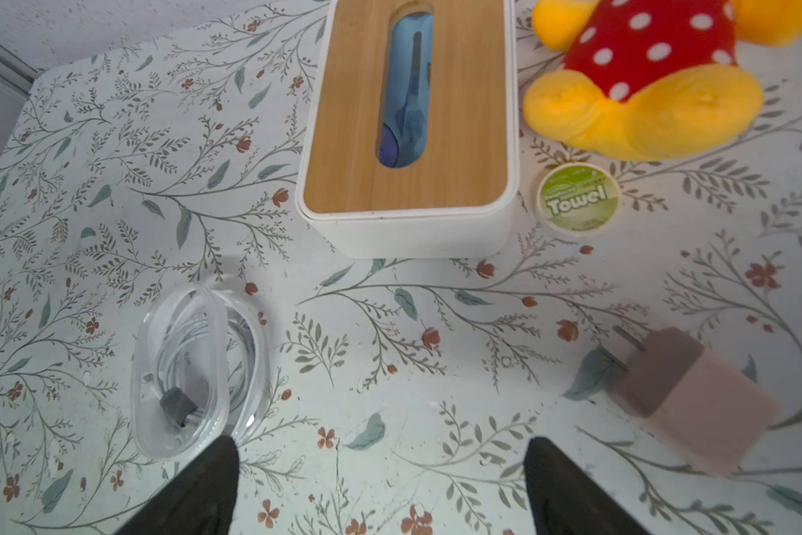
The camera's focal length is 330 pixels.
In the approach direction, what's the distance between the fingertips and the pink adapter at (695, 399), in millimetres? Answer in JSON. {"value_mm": 45}
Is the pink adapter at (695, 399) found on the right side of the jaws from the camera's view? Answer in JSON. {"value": true}
